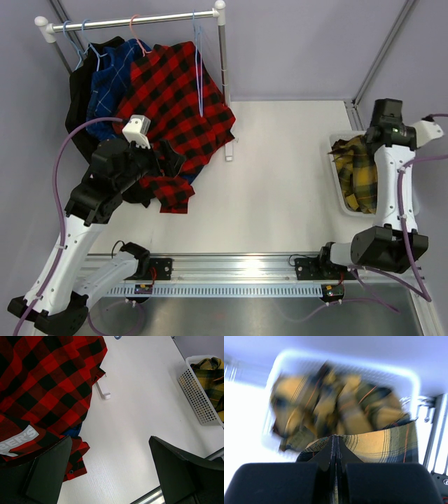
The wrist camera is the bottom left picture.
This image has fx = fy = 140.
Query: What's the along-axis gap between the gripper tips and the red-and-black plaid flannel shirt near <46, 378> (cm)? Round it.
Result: 26 cm
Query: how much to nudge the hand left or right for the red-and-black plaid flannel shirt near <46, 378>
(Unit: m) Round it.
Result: 0.19 m to the left
